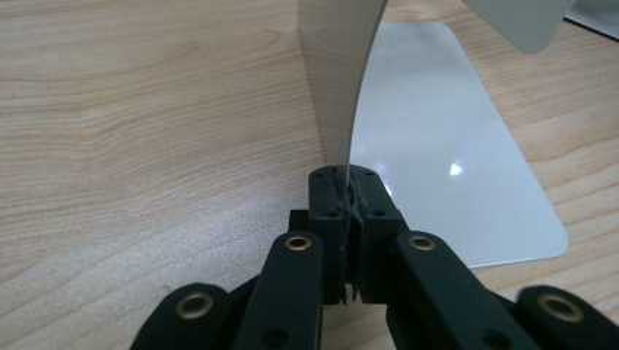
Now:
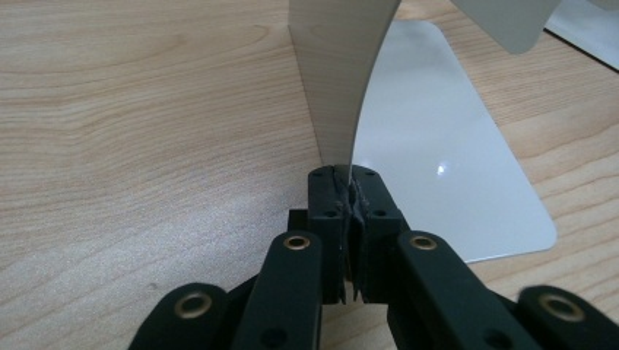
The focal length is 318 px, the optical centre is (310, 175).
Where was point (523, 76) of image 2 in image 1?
[540, 76]
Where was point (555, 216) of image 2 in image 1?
[574, 221]
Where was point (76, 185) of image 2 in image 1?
[94, 190]
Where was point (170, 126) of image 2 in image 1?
[183, 131]
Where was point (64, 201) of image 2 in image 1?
[83, 205]
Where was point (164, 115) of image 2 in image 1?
[177, 121]
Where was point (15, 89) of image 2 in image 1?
[38, 97]
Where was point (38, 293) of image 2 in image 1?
[58, 294]
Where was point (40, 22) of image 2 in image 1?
[61, 32]
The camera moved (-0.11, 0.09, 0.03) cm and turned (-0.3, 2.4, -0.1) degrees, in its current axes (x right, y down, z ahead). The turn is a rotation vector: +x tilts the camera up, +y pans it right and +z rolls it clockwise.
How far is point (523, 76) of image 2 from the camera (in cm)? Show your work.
Match in image 1: (540, 76)
Lens distortion: small
Without the rotation = (540, 76) rotated by (0.3, -2.4, 0.1) degrees = (521, 77)
Parallax in x = 521 − 523 = -2 px, too small to triangulate
Depth ≈ 17.0 cm
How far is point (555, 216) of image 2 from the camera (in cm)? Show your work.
Match in image 1: (574, 221)
Lens distortion: small
Without the rotation = (574, 221) rotated by (0.3, -2.4, 0.1) degrees = (552, 218)
Parallax in x = 552 − 555 = -3 px, too small to triangulate
Depth ≈ 12.5 cm
